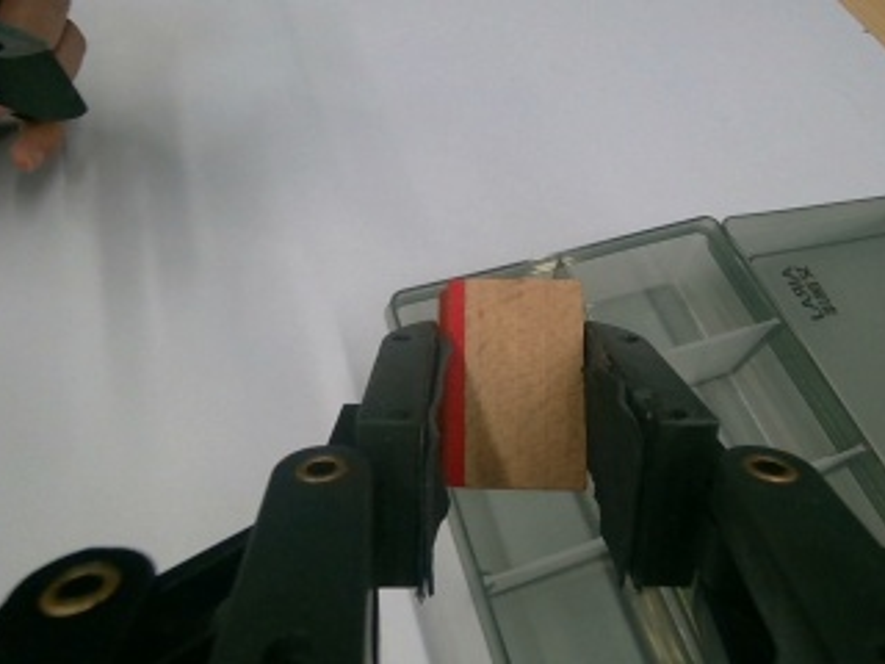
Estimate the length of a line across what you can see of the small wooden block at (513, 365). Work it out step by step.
Physical size: about 3.1 cm
Opposite edges: (513, 278), (513, 488)
Size in pixels = 488 - 278 = 210 px
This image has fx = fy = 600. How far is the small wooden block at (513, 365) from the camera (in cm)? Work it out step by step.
Distance from the camera = focal length * physical size / size in pixels = 600 * 3.1 / 210 = 8.9 cm
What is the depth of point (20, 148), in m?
0.248
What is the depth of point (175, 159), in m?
0.288
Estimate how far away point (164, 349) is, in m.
0.239
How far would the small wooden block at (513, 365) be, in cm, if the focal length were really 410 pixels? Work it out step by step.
Distance from the camera = focal length * physical size / size in pixels = 410 * 3.1 / 210 = 6.1 cm
